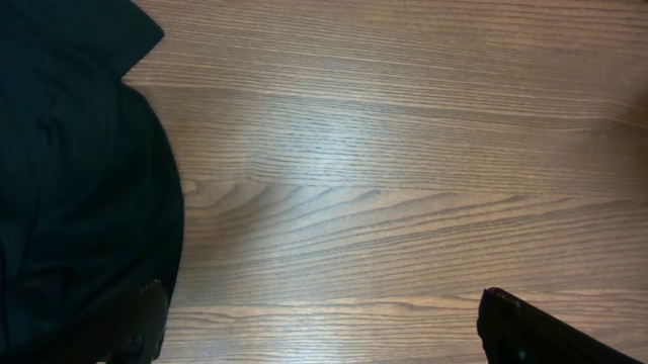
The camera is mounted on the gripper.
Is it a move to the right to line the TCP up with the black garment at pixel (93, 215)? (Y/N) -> N
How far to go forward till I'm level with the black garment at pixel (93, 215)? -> Looks like 17.3 cm.
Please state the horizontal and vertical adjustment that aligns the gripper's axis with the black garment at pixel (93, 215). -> Move the gripper 20.3 cm to the left and 7.9 cm down.
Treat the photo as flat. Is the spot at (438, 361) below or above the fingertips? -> The spot at (438, 361) appears below the fingertips in the photo.
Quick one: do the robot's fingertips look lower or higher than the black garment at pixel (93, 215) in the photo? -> The robot's fingertips are lower in the photo.
